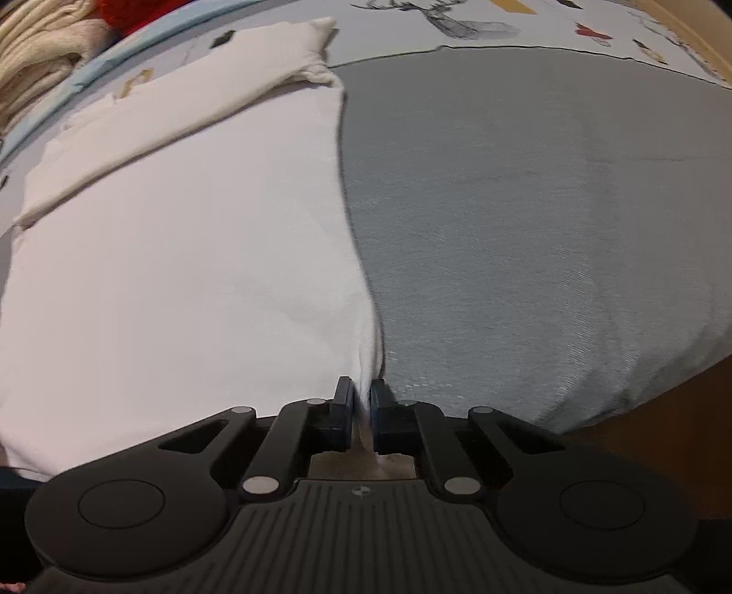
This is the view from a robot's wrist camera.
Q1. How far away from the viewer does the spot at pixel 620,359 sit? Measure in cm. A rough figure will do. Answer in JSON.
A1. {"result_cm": 16}

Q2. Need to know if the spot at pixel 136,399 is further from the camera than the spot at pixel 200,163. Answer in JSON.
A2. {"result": false}

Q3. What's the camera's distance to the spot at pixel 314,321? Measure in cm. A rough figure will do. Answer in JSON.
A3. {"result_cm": 17}

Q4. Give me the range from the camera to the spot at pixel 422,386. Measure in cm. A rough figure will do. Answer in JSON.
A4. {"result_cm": 17}

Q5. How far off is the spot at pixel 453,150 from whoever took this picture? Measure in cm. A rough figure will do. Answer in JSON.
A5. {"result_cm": 22}

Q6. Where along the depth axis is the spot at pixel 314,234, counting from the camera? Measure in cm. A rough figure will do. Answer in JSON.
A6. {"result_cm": 21}

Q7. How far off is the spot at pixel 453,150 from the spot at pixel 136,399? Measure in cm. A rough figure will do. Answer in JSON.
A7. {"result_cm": 27}

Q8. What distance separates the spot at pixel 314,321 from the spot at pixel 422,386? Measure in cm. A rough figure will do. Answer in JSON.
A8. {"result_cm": 6}

